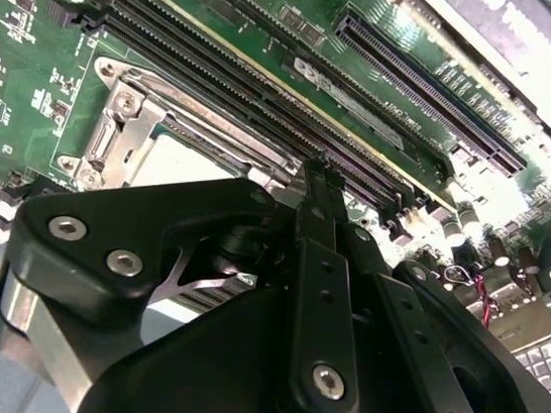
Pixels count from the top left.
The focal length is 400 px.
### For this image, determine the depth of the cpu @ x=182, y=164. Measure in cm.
16.9 cm

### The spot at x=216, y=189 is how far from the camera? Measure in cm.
10.8 cm

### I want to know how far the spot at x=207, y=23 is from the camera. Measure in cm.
10.7 cm

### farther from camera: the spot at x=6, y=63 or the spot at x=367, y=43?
the spot at x=6, y=63

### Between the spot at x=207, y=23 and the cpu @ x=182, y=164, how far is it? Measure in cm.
7.2 cm

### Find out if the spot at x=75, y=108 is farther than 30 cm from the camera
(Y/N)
N

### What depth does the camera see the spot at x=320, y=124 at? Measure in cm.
15.5 cm

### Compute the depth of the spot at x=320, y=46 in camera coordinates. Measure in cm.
13.8 cm

